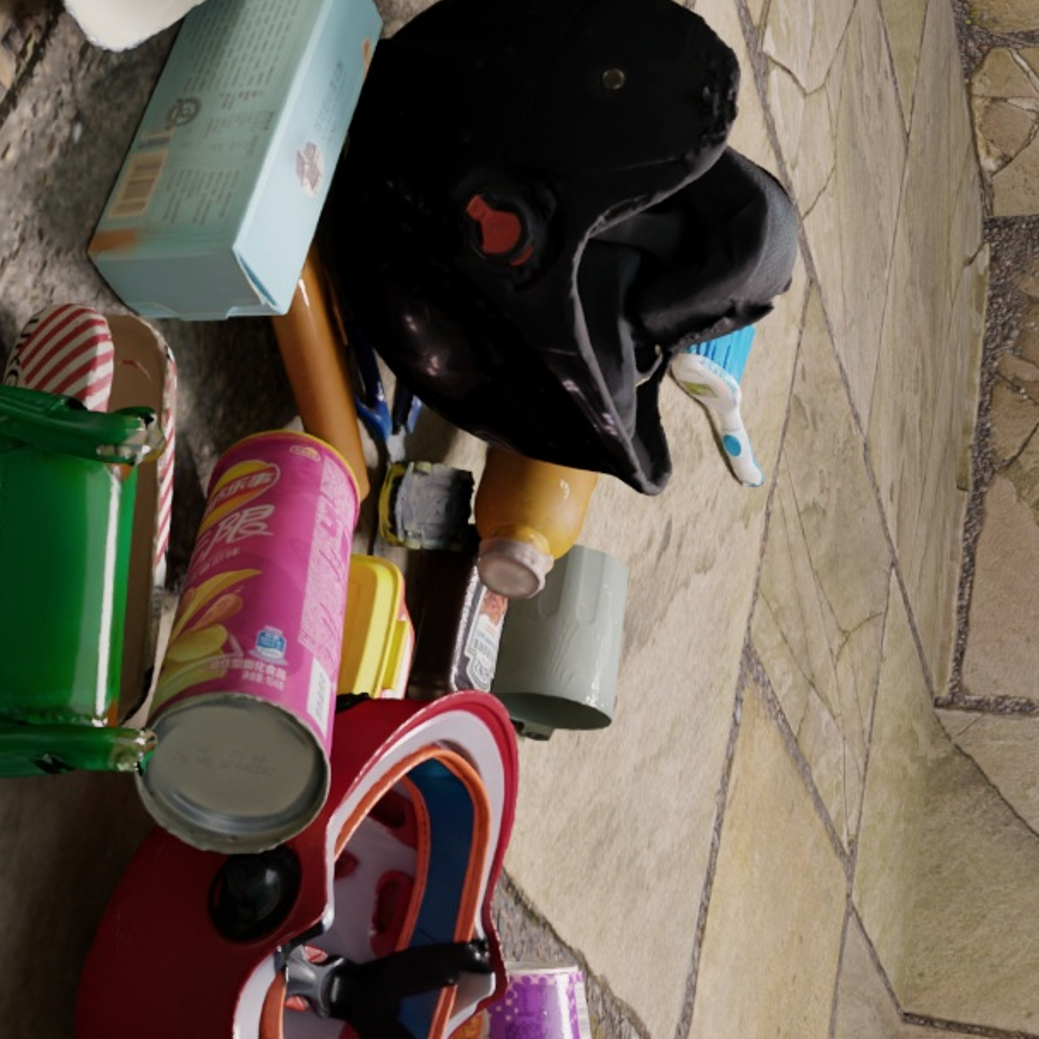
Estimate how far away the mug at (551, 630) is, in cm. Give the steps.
Edges: (573, 546), (549, 736)
True size parallel to the image plane ≈ 12.7 cm
Size in the image = √((573 − 549)² + (736 − 546)²) = 192 px
Focal length ≈ 1570 px
Depth = focal length × true size ÷ size in the image = 1570 × 12.7 ÷ 192 = 103.8 cm
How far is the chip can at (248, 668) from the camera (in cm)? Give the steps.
Edges: (296, 430), (216, 853)
True size parallel to the image plane ≈ 17.5 cm
Size in the image = √((296 − 216)² + (853 − 430)²) = 430 px
Depth = focal length × true size ÷ size in the image = 1570 × 17.5 ÷ 430 = 63.9 cm
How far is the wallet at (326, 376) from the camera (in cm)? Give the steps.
Edges: (297, 283), (360, 503)
True size parallel to the image plane ≈ 11.0 cm
Size in the image = √((360 − 297)² + (503 − 283)²) = 229 px
Depth = focal length × true size ÷ size in the image = 1570 × 11.0 ÷ 229 = 75.4 cm
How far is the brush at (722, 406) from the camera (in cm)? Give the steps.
Edges: (745, 325), (754, 487)
True size parallel to the image plane ≈ 14.9 cm
Size in the image = √((754 − 745)² + (487 − 325)²) = 162 px
Depth = focal length × true size ÷ size in the image = 1570 × 14.9 ÷ 162 = 144.4 cm
